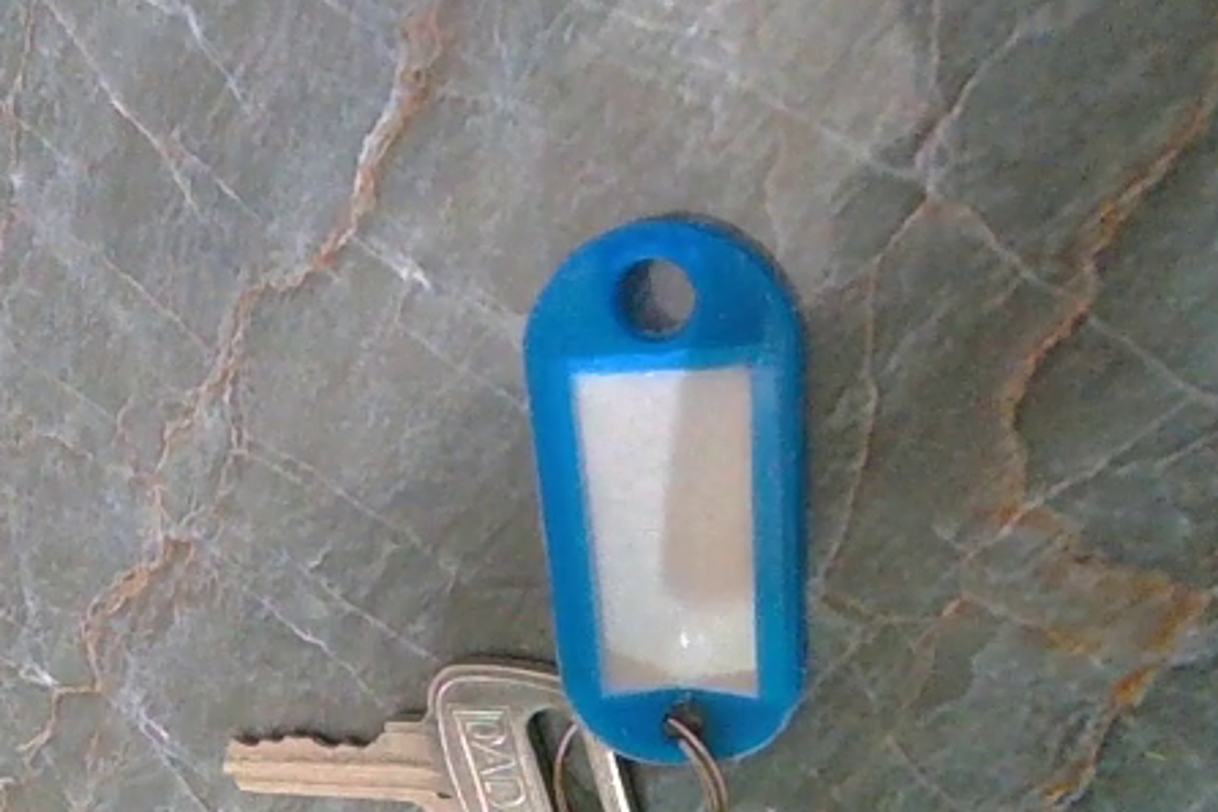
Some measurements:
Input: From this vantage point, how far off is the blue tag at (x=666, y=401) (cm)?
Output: Roughly 8.6 cm
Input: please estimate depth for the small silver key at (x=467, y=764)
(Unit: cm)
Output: Roughly 11.0 cm
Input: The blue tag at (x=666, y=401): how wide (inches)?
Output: Roughly 0.9 in
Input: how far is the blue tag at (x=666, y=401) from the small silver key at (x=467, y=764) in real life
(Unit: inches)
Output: Roughly 1.8 in
